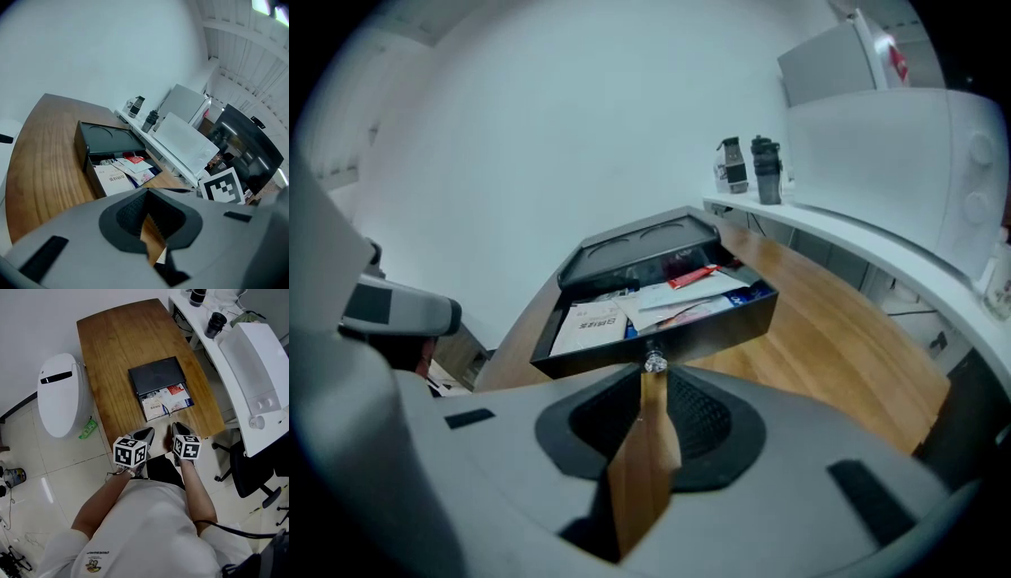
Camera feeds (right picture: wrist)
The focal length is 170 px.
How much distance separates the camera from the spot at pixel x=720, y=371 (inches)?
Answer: 5.6 inches
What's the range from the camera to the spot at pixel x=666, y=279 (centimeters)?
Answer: 24.4 centimeters
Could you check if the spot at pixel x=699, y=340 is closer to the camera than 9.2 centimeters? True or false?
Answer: False
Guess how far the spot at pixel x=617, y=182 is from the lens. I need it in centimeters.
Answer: 75.8 centimeters
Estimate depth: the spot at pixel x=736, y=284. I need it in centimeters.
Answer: 17.7 centimeters
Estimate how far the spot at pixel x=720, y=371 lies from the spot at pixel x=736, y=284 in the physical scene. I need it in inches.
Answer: 3.6 inches
